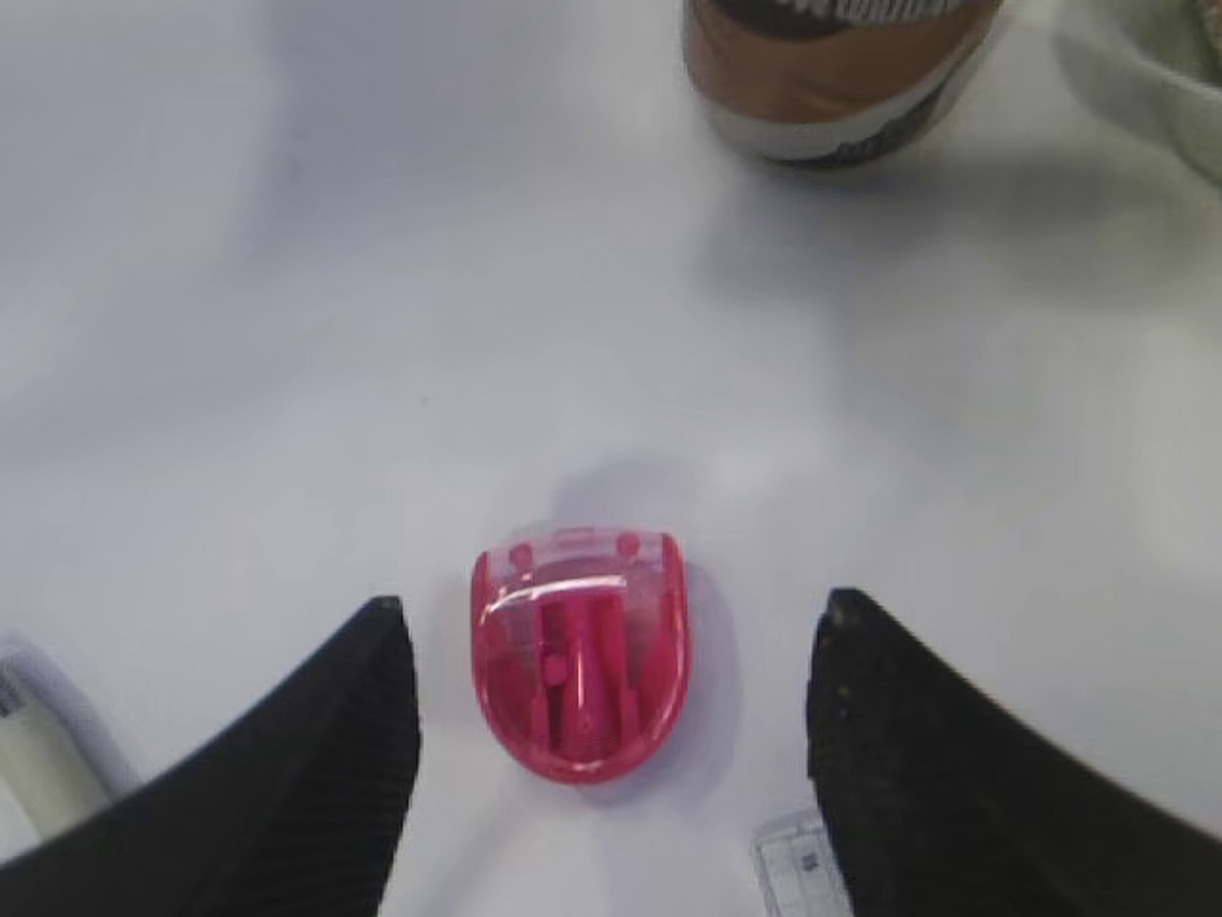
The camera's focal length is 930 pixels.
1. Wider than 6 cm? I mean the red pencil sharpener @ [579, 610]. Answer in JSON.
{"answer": false}
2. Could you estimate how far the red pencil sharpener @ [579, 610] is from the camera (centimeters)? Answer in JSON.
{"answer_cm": 15.7}
